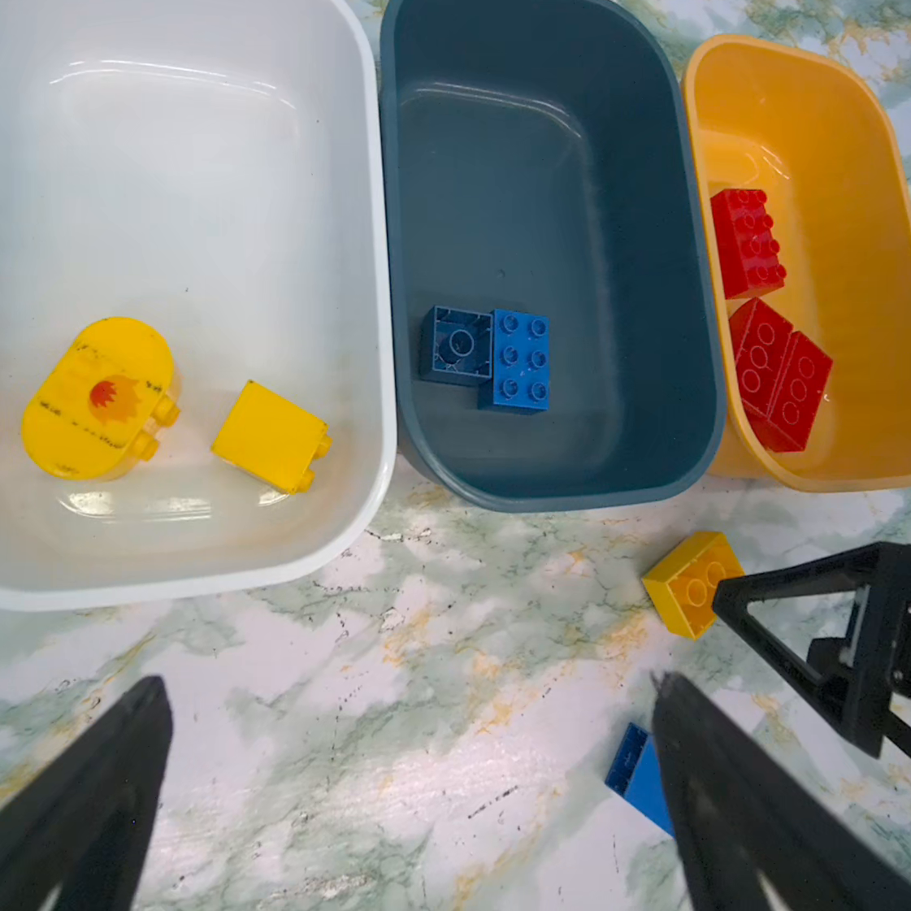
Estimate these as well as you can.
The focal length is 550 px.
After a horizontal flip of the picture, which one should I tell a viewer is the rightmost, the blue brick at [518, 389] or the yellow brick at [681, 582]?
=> the blue brick
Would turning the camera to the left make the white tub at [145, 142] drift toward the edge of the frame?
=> no
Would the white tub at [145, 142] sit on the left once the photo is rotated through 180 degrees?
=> no
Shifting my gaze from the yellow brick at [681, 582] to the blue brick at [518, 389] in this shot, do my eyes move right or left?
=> left
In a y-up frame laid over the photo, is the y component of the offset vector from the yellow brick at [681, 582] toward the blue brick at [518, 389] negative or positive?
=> positive
